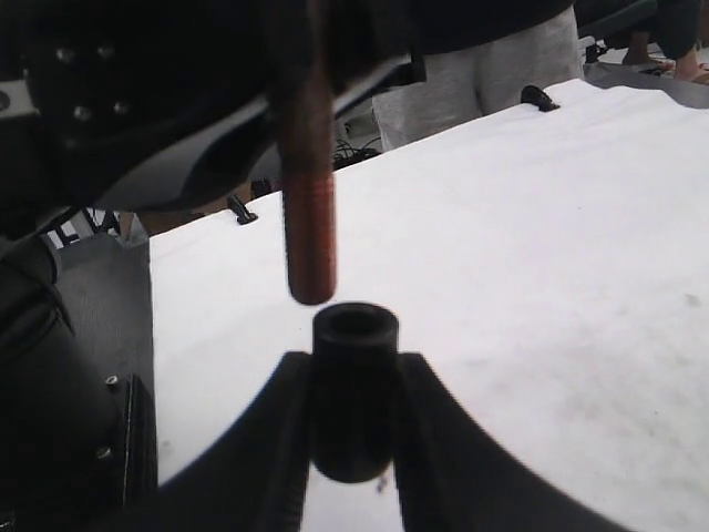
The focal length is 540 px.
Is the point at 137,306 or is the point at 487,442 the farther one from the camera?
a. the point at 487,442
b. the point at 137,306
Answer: b
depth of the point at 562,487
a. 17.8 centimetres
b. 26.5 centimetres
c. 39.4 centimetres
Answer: b
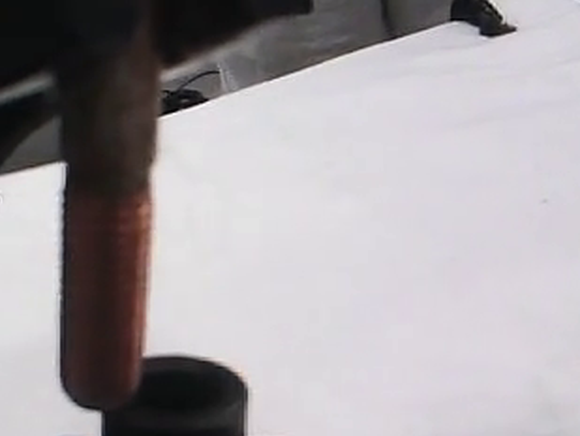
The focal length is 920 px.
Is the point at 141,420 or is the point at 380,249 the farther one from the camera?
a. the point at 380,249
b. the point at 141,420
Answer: a
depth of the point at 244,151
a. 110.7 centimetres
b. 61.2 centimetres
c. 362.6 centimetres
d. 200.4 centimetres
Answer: b
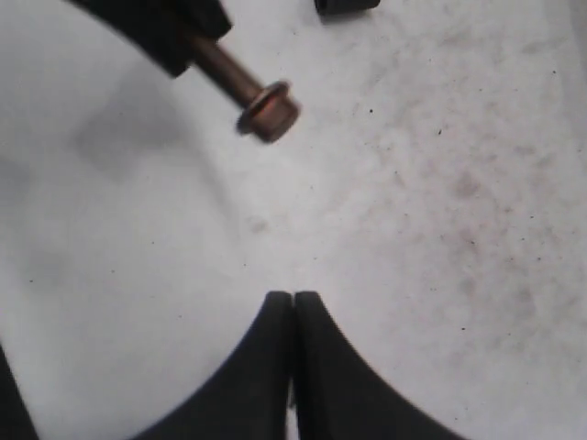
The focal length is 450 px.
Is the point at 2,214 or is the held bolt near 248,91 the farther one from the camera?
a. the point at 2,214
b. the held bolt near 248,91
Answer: a
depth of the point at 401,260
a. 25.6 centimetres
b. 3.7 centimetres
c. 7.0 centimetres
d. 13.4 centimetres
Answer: a
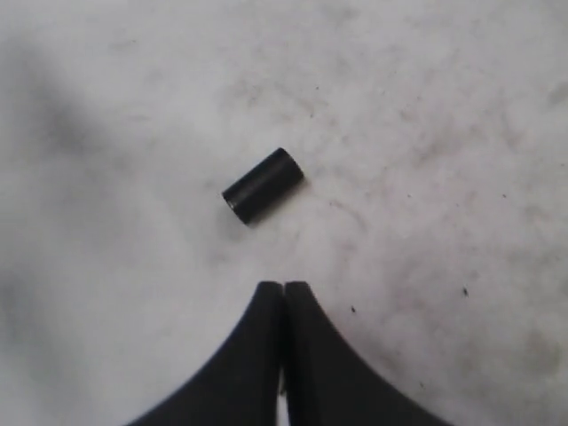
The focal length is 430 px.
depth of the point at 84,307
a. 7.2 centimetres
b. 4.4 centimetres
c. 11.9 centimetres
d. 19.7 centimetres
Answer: d
